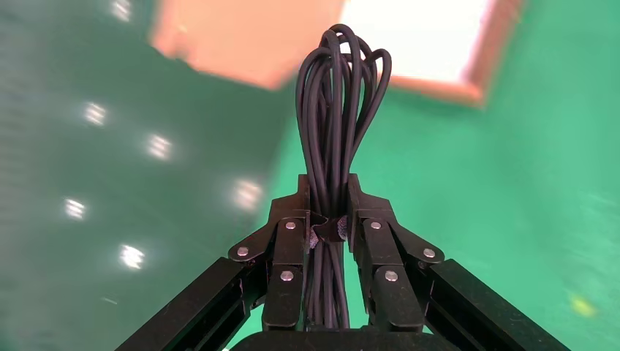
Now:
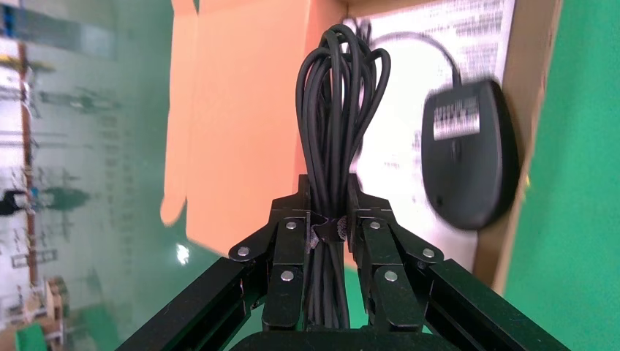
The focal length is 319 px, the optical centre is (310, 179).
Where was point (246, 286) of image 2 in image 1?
on the gripper
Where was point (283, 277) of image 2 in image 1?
on the gripper
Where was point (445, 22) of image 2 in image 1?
out of view
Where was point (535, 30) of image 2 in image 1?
out of view
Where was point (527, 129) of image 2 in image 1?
out of view
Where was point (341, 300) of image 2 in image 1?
on the gripper
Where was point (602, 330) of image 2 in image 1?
[504, 89]
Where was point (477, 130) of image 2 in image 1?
out of view
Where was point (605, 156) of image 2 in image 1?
out of view
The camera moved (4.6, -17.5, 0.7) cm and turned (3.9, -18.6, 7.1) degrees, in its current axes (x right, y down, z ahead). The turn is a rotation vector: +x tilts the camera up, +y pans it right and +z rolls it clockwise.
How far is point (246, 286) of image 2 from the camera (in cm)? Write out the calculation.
In image 1: it moves with the camera, so can't triangulate
Depth by eye ≈ 10.3 cm
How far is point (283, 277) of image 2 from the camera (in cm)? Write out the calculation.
In image 1: it moves with the camera, so can't triangulate
Depth by eye ≈ 9.2 cm
